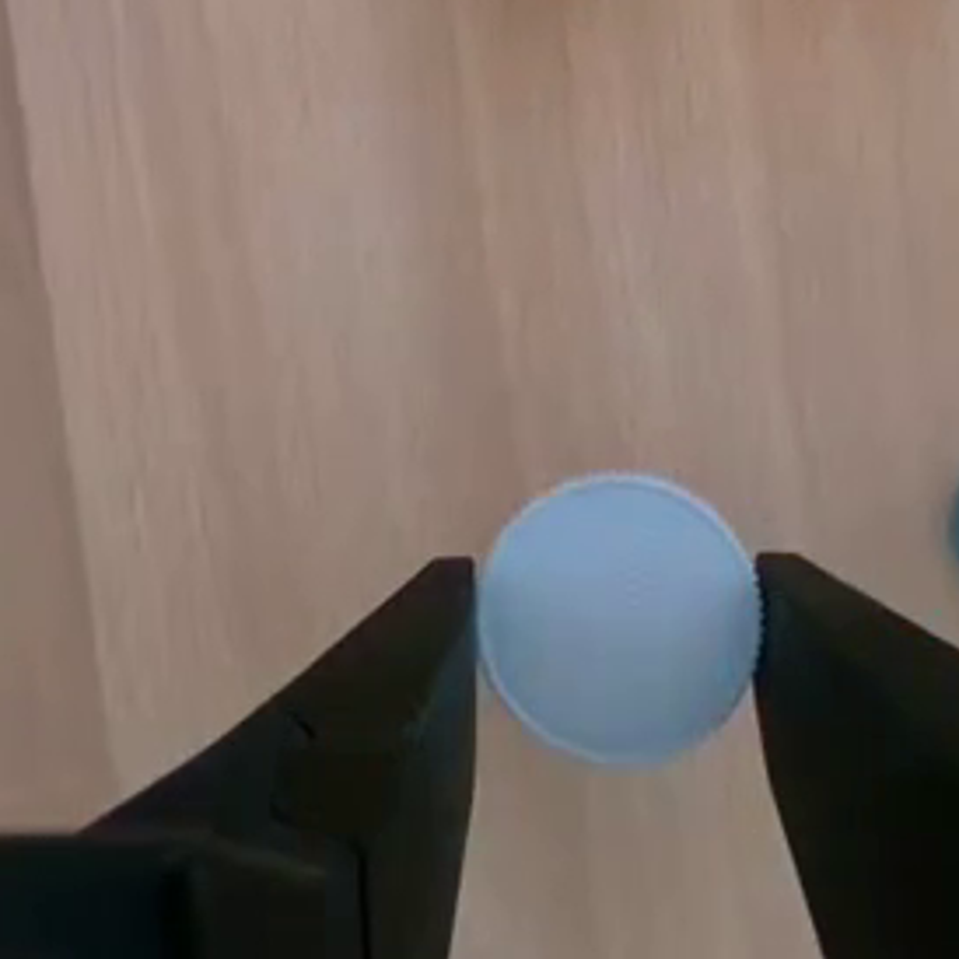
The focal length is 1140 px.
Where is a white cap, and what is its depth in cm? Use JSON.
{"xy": [614, 579], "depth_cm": 10.4}
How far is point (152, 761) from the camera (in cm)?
16.3
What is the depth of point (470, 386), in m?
0.170
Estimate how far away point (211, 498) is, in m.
0.165
